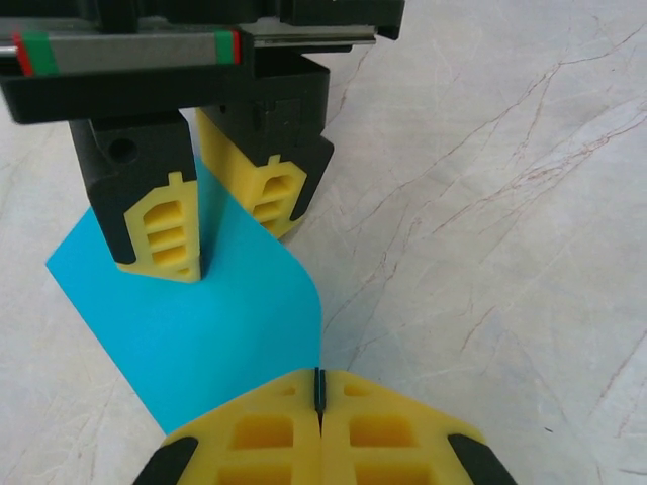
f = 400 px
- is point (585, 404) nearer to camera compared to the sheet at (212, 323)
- Yes
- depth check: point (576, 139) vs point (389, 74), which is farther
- Point (389, 74)
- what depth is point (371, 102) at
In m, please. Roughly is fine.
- Roughly 0.18 m
